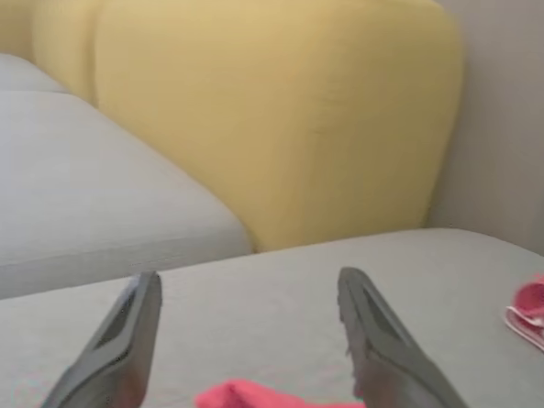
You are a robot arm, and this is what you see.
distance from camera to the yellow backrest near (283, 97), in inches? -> around 25.8 in
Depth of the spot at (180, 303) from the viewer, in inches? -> around 14.7 in
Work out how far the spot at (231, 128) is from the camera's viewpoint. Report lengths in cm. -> around 77.1 cm
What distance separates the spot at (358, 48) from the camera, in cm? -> around 61.0 cm
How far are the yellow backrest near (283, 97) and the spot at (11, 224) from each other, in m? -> around 0.398 m
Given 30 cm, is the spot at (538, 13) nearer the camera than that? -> no
